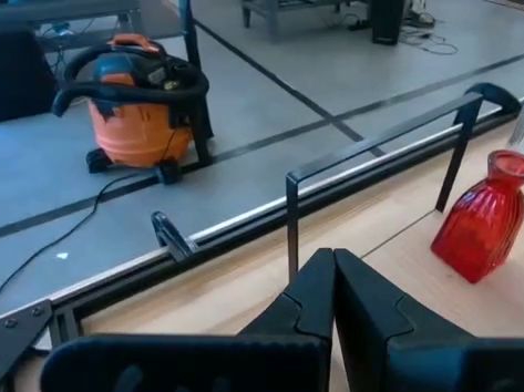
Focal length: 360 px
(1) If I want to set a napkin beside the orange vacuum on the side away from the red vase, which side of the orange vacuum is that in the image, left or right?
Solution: Left.
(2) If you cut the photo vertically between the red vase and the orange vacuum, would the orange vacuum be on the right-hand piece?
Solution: No.
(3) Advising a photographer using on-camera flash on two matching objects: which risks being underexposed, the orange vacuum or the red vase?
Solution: The orange vacuum.
